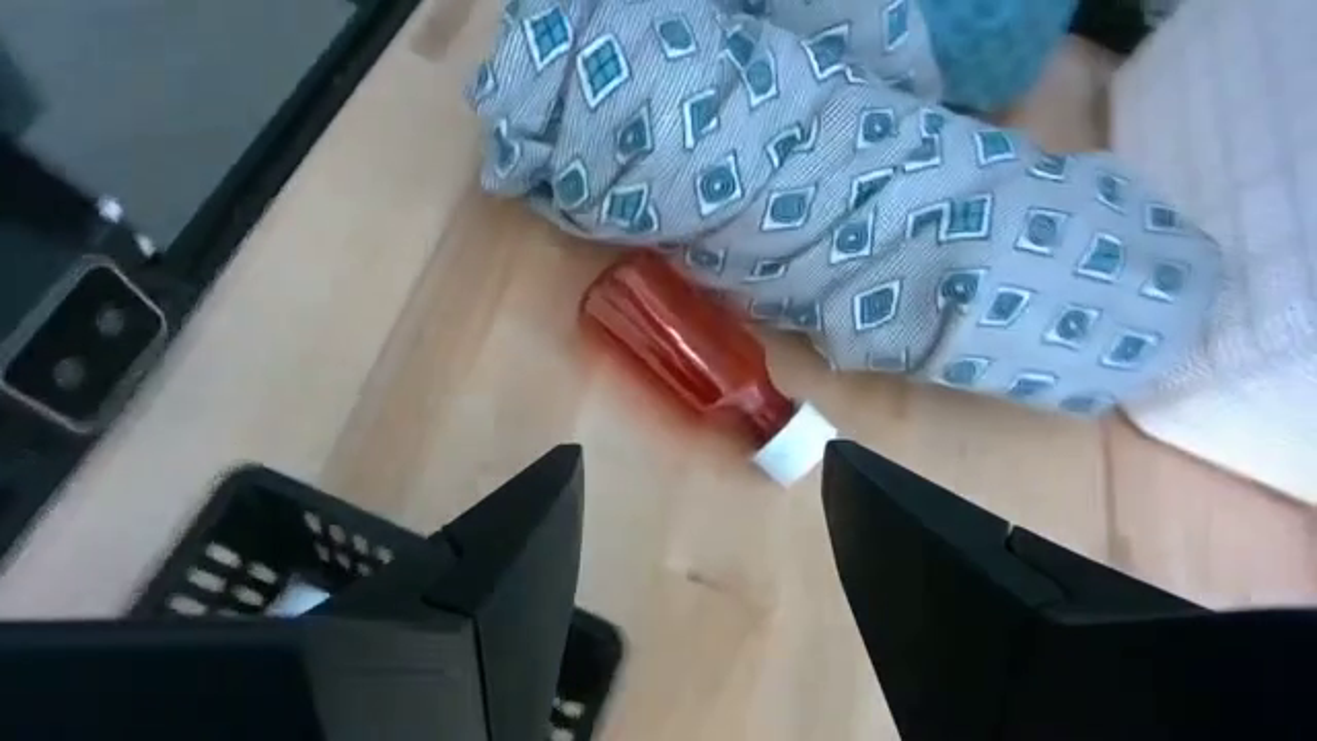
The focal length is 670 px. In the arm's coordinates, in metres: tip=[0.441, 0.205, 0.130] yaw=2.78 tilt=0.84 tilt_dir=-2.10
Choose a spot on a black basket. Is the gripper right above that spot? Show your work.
Black basket: at (276, 534)
Where the gripper would land: (613, 606)
Error right in the picture ≈ -0.098 m
Error up in the picture ≈ 0.009 m
Picture right, in the arm's axes = (cos(yaw), sin(yaw)) = (cos(2.78), sin(2.78)) = (-0.935, 0.354)
Picture up, in the arm's axes = (-sin(yaw), cos(yaw)) = (-0.354, -0.935)
Move = error right × picture right + error up × picture up = -0.098 × (-0.935, 0.354) + 0.009 × (-0.354, -0.935) = (0.088, -0.043) m
Goal = tip + move = (0.441, 0.205) + (0.088, -0.043) = (0.529, 0.162) m
Distance to move = √(0.088² + (-0.043)²) = 0.098 m
Lined up (within 0.02 m)? 0.098 ≥ 0.02, so no
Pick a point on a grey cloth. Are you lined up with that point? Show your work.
Grey cloth: at (980, 266)
Where the gripper would land: (613, 606)
Error right in the picture ≈ 0.115 m
Error up in the picture ≈ 0.103 m
Picture right, in the arm's axes = (cos(yaw), sin(yaw)) = (cos(2.78), sin(2.78)) = (-0.935, 0.354)
Picture up, in the arm's axes = (-sin(yaw), cos(yaw)) = (-0.354, -0.935)
Move = error right × picture right + error up × picture up = 0.115 × (-0.935, 0.354) + 0.103 × (-0.354, -0.935) = (-0.144, -0.056) m
Goal = tip + move = (0.441, 0.205) + (-0.144, -0.056) = (0.297, 0.149) m
Distance to move = √((-0.144)² + (-0.056)²) = 0.155 m
Lined up (within 0.02 m)? 0.155 ≥ 0.02, so no
